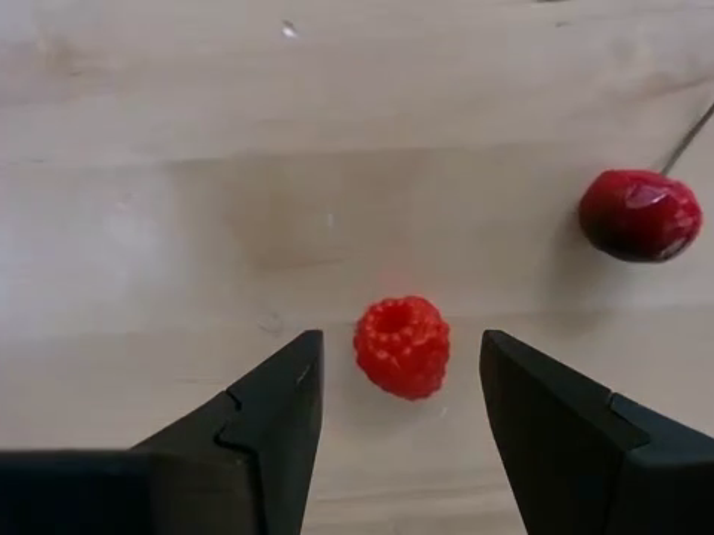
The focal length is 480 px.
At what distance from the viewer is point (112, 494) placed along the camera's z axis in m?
0.035

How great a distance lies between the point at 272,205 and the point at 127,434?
7.6cm

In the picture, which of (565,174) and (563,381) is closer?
(563,381)

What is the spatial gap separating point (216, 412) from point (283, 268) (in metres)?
0.057

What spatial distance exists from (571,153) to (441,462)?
8.8cm

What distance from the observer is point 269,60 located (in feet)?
0.355

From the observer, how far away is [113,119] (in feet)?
0.367

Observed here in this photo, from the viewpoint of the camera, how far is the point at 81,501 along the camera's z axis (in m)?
0.035

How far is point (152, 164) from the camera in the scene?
11.4cm

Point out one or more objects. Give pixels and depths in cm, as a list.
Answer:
- wooden table (112,223): 11.8 cm
- glossy red stemmed cherry (640,213): 10.2 cm
- small bumpy red raspberry (400,345): 10.8 cm

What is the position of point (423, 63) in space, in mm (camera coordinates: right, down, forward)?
(15, -46, 108)

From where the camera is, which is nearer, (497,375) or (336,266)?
(497,375)

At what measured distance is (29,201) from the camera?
117 mm

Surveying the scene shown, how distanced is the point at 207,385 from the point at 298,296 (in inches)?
1.39

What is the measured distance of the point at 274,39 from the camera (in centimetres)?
10.7

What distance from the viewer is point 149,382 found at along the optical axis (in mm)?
128

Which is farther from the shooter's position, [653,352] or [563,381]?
[653,352]

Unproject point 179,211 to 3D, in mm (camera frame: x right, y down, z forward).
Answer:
(-43, -13, 117)
